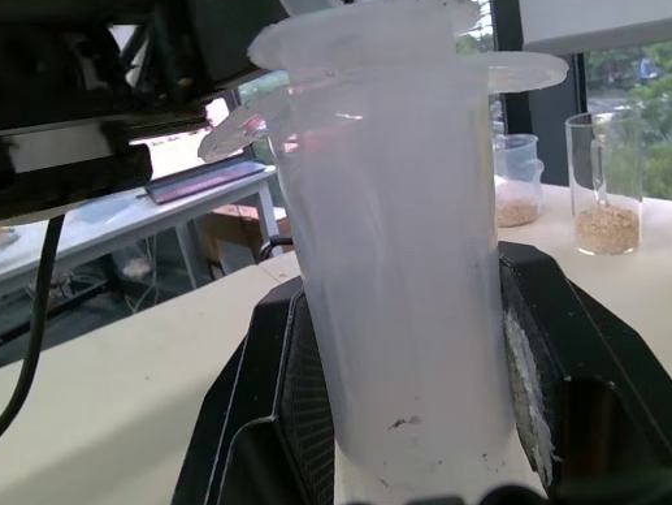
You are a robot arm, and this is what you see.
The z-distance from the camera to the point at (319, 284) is 7.9 centimetres.
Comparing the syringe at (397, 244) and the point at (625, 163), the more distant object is the point at (625, 163).
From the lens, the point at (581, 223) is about 47.0 centimetres away.
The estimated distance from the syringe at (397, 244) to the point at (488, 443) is 3.7 centimetres.
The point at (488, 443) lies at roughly 8.2 centimetres from the camera.
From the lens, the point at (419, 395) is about 7.9 centimetres away.
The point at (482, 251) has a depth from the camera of 7.6 centimetres.
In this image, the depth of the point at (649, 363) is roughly 6.4 centimetres.
